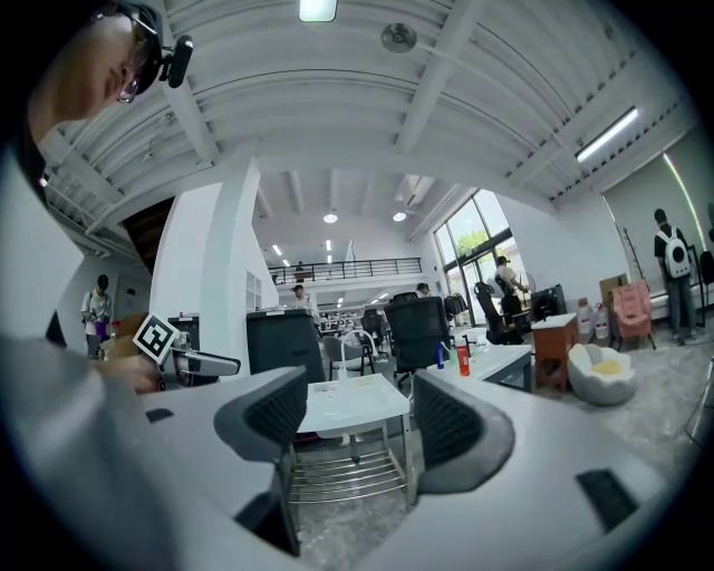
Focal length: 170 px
Looking through the camera, the spot at <293, 338> is about 115cm away.
Of the two, the spot at <322, 259> and the spot at <204, 307>, the farther is the spot at <322, 259>.
The range from the camera to the spot at <239, 239> is 101cm.
Between the spot at <234, 226> and the spot at <489, 232>, the object deeper in the scene is the spot at <489, 232>.
The direct distance between the spot at <489, 232> and the spot at <503, 229> works out to 54cm.
Relative to the camera, the spot at <503, 229> sits at a depth of 381cm.
The distance separating the spot at <239, 239> and the spot at <322, 259> is roughly 525cm.
Taking depth into account, the spot at <204, 307> and the spot at <293, 338> are 63cm apart.
